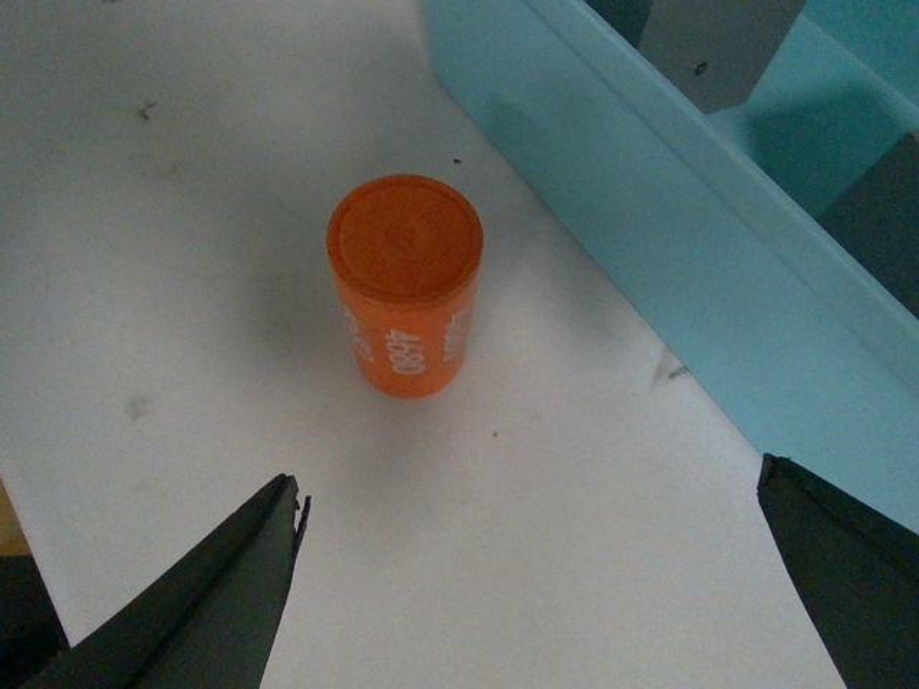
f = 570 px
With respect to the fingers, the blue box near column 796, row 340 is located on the right.
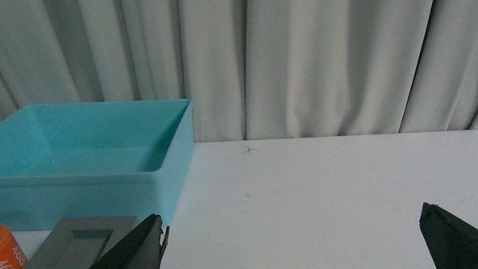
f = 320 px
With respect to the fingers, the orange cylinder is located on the left.
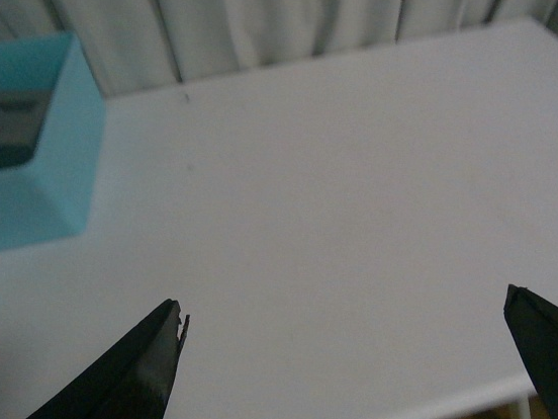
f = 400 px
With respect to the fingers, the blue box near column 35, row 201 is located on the left.
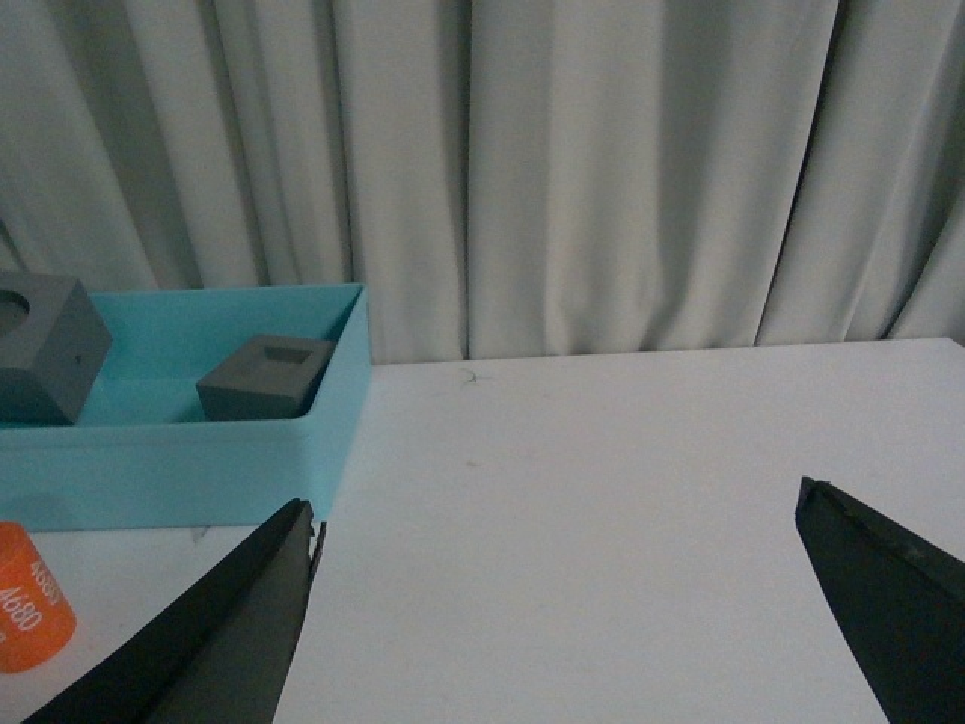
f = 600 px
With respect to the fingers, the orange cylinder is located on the left.
